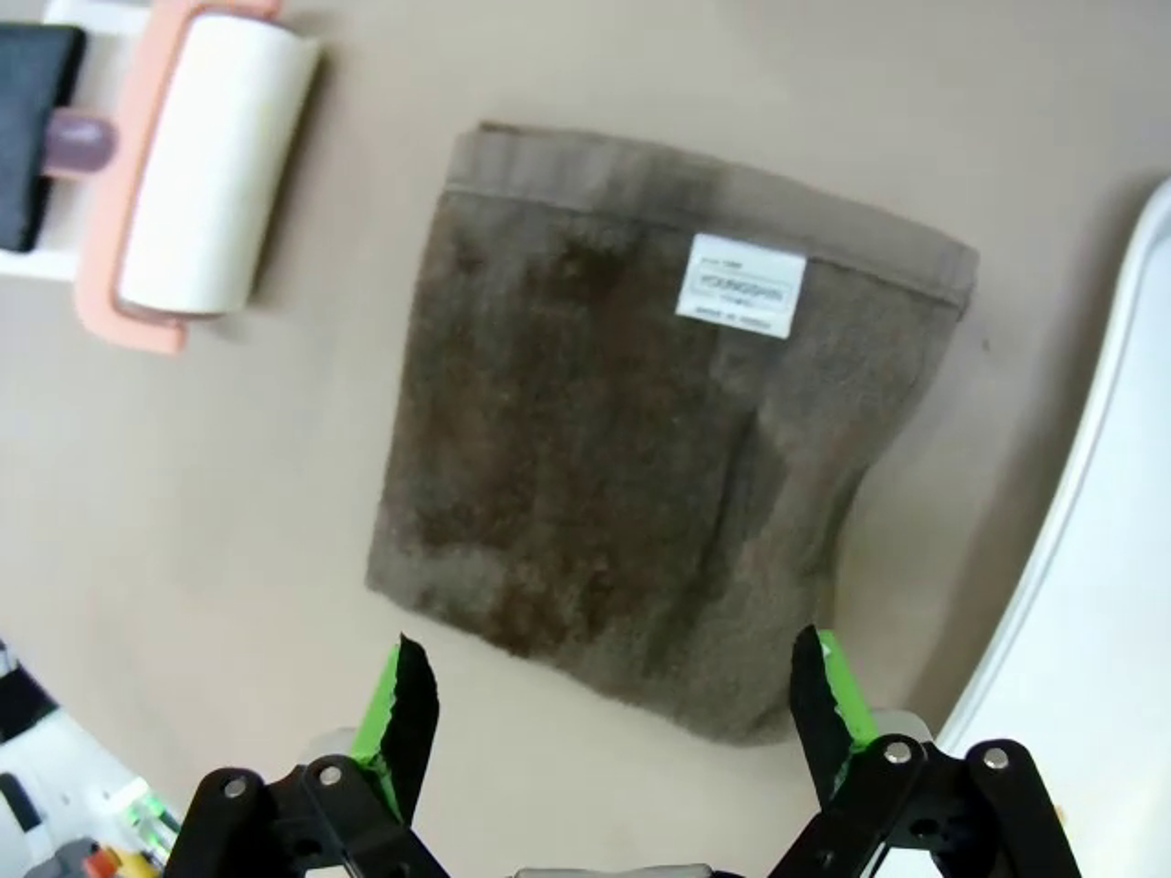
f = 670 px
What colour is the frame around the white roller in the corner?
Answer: The frame around the white roller is pink.
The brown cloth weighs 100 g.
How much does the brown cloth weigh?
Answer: The brown cloth weighs 100 g.
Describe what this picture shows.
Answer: A folded brown cloth with a white tag lies on a beige surface in front of two black and green gripper fingers, with a white roller in a pink frame at the upper left and a white tray-like object at the right.
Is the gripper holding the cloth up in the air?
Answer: No, the cloth is lying flat on the surface.
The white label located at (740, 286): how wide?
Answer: 0.032m
